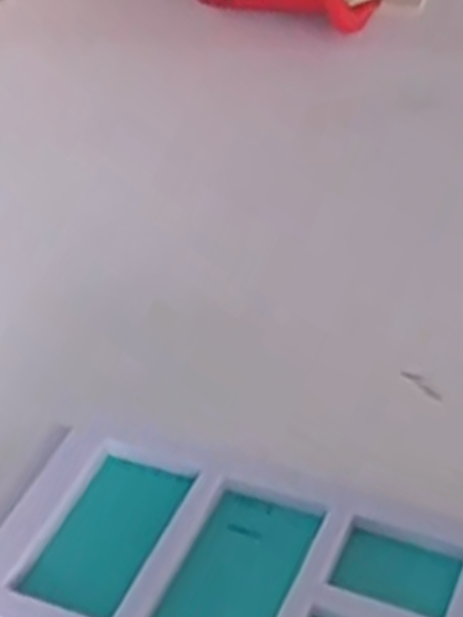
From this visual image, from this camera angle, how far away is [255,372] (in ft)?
2.62

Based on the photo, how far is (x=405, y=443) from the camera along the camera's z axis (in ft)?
2.29

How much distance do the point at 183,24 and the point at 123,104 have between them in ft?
0.41

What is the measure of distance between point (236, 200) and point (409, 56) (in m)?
0.23

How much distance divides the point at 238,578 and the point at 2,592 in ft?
0.34

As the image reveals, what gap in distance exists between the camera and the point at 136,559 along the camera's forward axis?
54.0 centimetres

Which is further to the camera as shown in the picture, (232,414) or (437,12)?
(437,12)

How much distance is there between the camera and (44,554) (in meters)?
0.54

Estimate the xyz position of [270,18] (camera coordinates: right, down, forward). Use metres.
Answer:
(0.035, -0.265, 1.037)

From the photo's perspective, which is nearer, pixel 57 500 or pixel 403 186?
pixel 57 500

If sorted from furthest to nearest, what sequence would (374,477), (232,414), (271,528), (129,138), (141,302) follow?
(129,138) > (141,302) > (232,414) > (374,477) > (271,528)

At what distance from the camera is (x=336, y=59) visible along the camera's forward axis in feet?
3.25

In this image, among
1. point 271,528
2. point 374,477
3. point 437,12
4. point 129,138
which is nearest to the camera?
point 271,528

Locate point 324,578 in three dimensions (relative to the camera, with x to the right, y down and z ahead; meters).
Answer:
(0.040, 0.113, 0.499)

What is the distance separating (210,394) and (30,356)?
0.13 m

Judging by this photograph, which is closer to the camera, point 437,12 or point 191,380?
point 191,380

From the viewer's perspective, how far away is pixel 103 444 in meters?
0.58

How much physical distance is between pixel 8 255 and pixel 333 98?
30.0 cm

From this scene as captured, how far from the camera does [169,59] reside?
991 mm

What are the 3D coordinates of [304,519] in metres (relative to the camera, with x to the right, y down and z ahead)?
(0.033, 0.096, 0.537)

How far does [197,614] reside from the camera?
1.652ft

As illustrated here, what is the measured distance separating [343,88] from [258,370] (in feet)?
0.96

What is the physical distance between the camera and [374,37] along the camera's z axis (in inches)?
39.93
